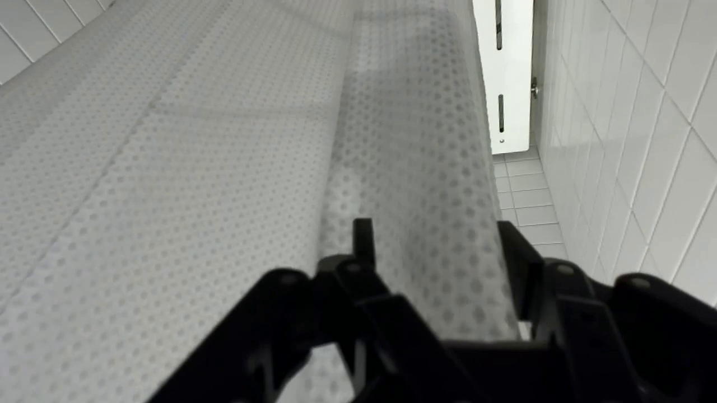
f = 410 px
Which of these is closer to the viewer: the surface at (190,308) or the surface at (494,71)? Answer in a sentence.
Of the surface at (190,308) and the surface at (494,71), nearest the camera position is the surface at (190,308).
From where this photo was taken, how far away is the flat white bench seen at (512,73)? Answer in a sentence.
The estimated depth of the flat white bench seen at (512,73) from the camera is 1275 millimeters.
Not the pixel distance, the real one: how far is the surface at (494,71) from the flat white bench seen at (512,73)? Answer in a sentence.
Taking depth into account, the surface at (494,71) and the flat white bench seen at (512,73) are 56 millimeters apart.
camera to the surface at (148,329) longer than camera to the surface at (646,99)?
No
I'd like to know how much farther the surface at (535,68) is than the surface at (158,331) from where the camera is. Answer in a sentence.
From the camera, the surface at (535,68) is more distant than the surface at (158,331) by 1074 millimeters.
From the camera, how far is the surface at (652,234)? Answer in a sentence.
From the viewpoint of this photo, the surface at (652,234) is 596 millimeters away.
